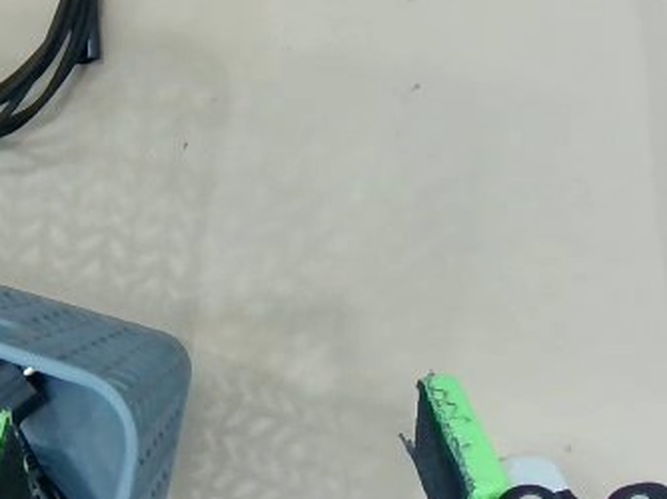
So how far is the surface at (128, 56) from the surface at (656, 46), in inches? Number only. 10.7
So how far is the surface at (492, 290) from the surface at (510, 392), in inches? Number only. 2.1
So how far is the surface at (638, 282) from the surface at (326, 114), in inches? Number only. 7.1
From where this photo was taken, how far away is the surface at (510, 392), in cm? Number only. 35.4
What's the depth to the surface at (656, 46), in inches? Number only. 13.4
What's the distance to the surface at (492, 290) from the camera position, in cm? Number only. 35.0
